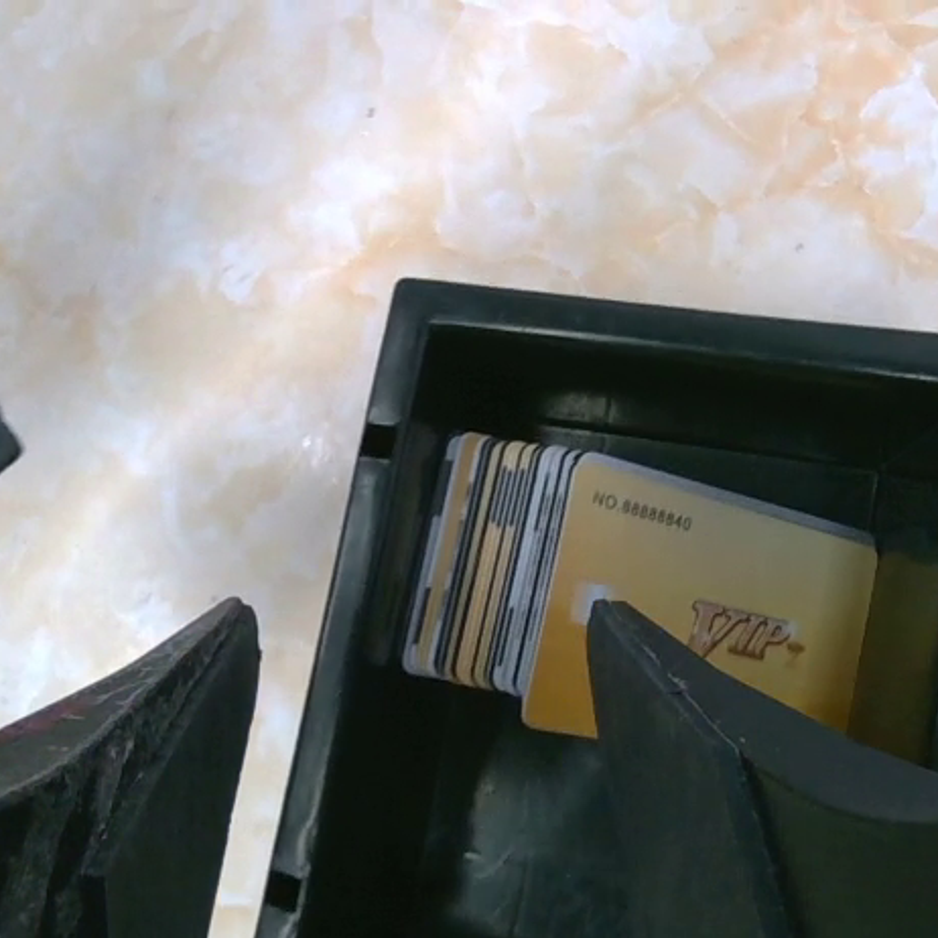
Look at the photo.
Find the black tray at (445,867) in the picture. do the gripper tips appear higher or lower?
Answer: higher
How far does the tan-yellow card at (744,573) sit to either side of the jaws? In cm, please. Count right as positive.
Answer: +6.8
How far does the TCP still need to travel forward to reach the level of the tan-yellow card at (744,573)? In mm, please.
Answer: 29
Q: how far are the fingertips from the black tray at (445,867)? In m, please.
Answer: 0.118
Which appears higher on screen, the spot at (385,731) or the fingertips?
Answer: the fingertips
